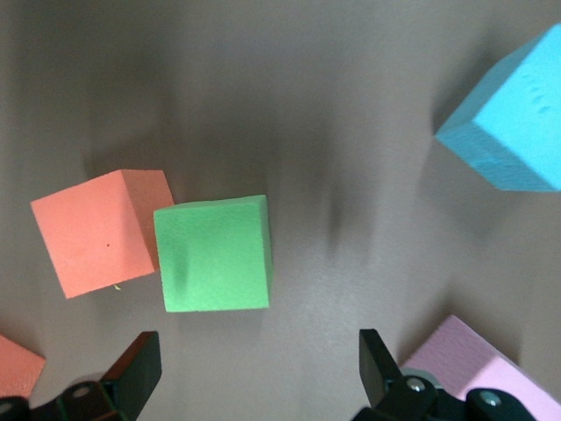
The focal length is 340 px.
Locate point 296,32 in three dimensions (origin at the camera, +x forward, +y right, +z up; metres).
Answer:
(0.230, 0.010, 0.123)

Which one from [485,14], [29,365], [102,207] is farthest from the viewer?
[29,365]

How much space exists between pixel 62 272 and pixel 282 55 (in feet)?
0.64

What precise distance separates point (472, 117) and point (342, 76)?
0.09 metres

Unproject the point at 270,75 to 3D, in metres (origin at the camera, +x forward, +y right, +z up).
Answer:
(0.234, -0.008, 0.094)

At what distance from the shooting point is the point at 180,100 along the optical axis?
0.788 ft

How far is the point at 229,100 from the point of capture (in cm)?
23.8

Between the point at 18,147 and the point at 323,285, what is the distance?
0.25 metres

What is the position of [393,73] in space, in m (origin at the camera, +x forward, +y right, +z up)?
(0.227, 0.075, 0.093)

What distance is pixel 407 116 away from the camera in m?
0.23

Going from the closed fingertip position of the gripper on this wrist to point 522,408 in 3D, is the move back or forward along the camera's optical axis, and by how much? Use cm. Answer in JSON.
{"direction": "back", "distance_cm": 7.1}

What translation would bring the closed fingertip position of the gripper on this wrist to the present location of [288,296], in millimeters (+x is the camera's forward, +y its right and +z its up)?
(82, 15, -1)

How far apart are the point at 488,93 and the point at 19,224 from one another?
33.1cm

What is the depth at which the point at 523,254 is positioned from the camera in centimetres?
23.0

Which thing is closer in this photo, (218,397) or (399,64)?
(399,64)

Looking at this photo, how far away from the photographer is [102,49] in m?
0.24

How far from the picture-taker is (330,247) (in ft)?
0.79

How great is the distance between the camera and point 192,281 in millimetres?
189

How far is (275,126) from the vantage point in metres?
0.24

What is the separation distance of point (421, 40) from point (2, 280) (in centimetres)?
35.6

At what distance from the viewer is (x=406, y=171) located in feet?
0.76

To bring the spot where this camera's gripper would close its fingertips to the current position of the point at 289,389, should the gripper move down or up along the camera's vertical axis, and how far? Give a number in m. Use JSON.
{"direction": "down", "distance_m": 0.073}

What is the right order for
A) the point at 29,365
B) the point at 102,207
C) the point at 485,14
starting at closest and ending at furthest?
the point at 102,207 → the point at 485,14 → the point at 29,365

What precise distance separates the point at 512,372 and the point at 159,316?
229 millimetres

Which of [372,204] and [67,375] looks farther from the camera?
[67,375]

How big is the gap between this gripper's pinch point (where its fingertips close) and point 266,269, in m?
0.04
